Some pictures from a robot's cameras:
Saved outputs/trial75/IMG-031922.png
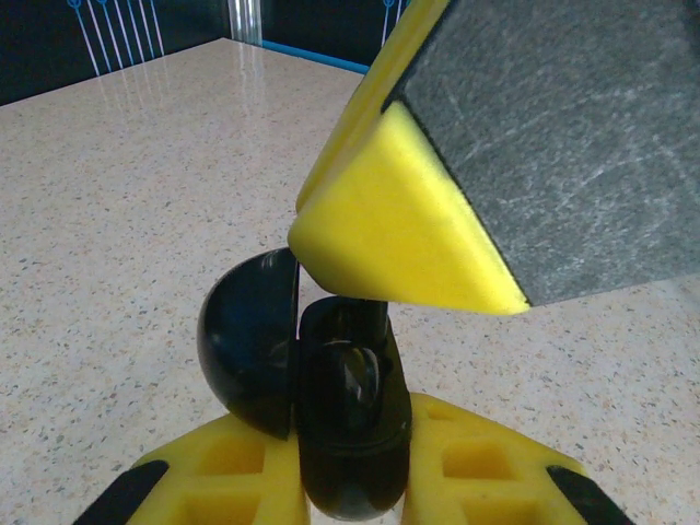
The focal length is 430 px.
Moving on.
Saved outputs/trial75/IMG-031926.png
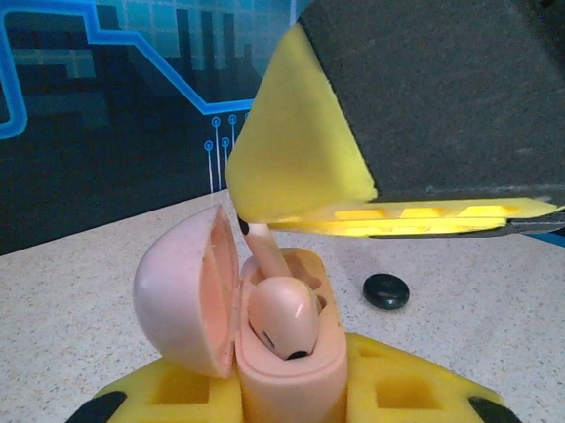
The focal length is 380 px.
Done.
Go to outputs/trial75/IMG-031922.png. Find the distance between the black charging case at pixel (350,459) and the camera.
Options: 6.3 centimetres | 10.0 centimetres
6.3 centimetres
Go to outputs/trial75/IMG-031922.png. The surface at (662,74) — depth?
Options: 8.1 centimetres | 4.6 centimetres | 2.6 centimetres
4.6 centimetres
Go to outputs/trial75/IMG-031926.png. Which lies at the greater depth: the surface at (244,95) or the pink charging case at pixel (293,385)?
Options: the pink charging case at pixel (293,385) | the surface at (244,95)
the surface at (244,95)
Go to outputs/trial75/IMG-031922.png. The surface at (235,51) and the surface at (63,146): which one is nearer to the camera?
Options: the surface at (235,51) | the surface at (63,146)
the surface at (63,146)
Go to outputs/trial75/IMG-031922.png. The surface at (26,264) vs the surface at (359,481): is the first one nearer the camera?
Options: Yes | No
No
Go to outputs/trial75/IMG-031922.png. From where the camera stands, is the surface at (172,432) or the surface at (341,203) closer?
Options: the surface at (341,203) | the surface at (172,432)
the surface at (341,203)
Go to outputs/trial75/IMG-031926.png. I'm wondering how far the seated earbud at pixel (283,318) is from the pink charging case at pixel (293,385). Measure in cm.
1.1 centimetres.
